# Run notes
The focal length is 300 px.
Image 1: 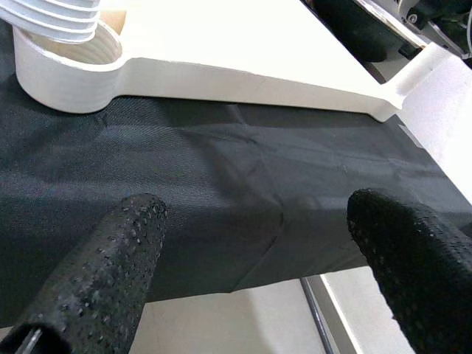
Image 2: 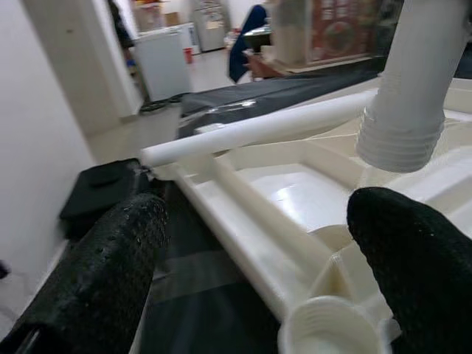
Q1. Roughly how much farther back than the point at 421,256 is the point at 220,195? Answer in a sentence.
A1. Seen from the camera, the point at 220,195 lies further off than the point at 421,256 by about 10.4in.

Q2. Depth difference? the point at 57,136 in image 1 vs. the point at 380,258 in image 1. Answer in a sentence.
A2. The depth of the point at 57,136 in image 1 exceeds that of the point at 380,258 in image 1 by 2.6in.

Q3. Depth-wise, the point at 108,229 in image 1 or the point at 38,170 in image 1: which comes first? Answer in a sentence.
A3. Of the point at 108,229 in image 1 and the point at 38,170 in image 1, the shallower in depth is the point at 108,229 in image 1.

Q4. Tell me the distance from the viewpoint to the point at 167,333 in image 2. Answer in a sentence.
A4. In camera coordinates, the point at 167,333 in image 2 has a depth of 9.0in.

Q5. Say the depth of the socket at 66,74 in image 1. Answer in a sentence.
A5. The distance from the camera to the socket at 66,74 in image 1 is 5.5in.

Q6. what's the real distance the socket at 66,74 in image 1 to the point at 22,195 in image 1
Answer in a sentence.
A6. The straight-line distance between the socket at 66,74 in image 1 and the point at 22,195 in image 1 is 2.4in.

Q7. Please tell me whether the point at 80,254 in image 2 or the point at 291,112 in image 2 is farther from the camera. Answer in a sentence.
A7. Of the pair the point at 80,254 in image 2 and the point at 291,112 in image 2, the one farther out is the point at 291,112 in image 2.

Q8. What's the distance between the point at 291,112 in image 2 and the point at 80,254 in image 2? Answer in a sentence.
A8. The Euclidean distance from the point at 291,112 in image 2 to the point at 80,254 in image 2 measures 14.7in.

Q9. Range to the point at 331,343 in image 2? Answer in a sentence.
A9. The scene depth at the point at 331,343 in image 2 is 5.9in.

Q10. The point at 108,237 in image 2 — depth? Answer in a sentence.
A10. In camera coordinates, the point at 108,237 in image 2 has a depth of 2.7in.

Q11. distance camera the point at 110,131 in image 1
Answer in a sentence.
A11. The camera sees the point at 110,131 in image 1 at a depth of 6.6in.

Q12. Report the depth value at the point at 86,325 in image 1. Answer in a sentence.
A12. The distance from the camera to the point at 86,325 in image 1 is 2.1in.

